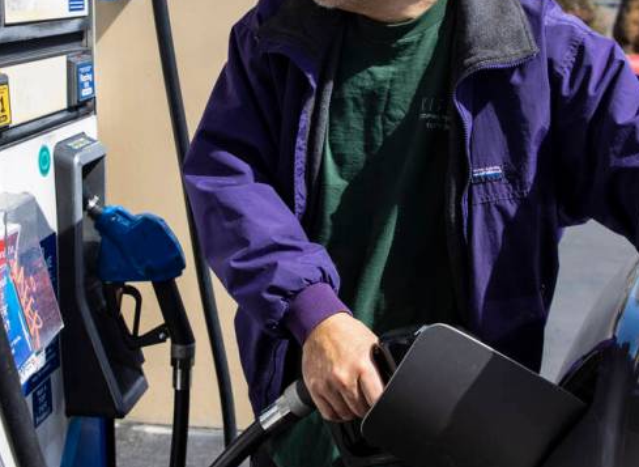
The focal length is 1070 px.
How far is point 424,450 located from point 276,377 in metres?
0.43

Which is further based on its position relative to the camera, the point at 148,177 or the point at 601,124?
the point at 148,177

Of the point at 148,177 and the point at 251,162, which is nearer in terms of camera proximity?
the point at 251,162

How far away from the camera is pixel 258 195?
5.81 ft

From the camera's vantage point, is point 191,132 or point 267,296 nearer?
point 267,296

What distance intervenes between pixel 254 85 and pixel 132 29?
4.88 ft

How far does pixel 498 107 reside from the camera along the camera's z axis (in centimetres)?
179

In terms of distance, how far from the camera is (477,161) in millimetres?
1777

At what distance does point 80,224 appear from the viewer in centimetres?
208

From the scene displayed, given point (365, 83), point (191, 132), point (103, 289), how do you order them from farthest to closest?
point (191, 132), point (103, 289), point (365, 83)

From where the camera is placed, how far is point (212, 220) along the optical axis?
1791mm

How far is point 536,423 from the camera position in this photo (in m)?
1.52

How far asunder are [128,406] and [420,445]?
883 millimetres

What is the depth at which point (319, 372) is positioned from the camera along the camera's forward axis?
1.57 m

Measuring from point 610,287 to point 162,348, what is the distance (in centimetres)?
180

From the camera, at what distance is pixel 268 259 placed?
167 centimetres

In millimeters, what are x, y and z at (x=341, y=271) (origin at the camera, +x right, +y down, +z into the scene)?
(39, 66, 1895)

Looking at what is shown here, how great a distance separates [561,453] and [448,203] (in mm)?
462

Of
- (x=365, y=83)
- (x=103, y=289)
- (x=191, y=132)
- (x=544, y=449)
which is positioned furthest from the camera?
(x=191, y=132)

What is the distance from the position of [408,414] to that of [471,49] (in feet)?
2.06

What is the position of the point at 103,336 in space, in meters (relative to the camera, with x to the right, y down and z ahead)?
(-0.44, 0.21, 2.21)

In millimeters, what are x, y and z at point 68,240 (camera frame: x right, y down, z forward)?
(-482, 12, 2067)

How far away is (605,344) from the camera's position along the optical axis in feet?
5.78
